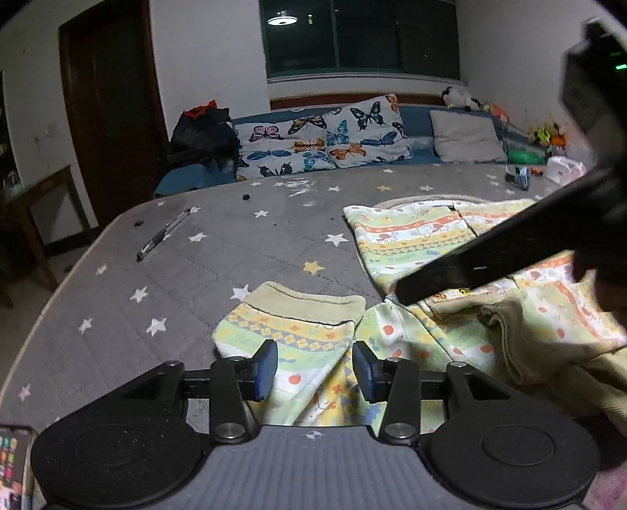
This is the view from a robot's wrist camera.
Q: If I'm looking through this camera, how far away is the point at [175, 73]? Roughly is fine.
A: 146 centimeters
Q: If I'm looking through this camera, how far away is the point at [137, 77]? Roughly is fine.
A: 142 centimeters
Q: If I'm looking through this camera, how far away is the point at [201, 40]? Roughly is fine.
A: 136 centimeters
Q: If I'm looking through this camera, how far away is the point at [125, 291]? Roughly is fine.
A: 28 centimeters
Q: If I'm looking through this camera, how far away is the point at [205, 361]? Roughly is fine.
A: 20 centimeters
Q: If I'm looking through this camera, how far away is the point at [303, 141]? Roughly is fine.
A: 166 centimeters
